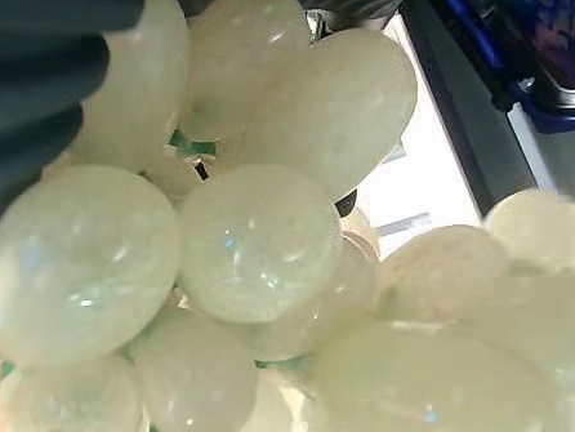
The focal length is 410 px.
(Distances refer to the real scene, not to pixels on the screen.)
the point at (112, 225) ↔ the point at (90, 271) distance	0.8 centimeters.
depth at the point at (409, 392)	7.4 centimeters.
camera depth of the point at (493, 415)	7.1 centimeters.
the point at (473, 357) distance from lens	7.7 centimeters.
viewer distance to the point at (112, 225)	5.8 centimeters.
farther one between the point at (331, 7) and the point at (90, 271)	The point at (331, 7).
the point at (25, 248) depth value	5.5 centimeters.
real distance the point at (473, 357) to the point at (25, 248)	7.6 centimeters.
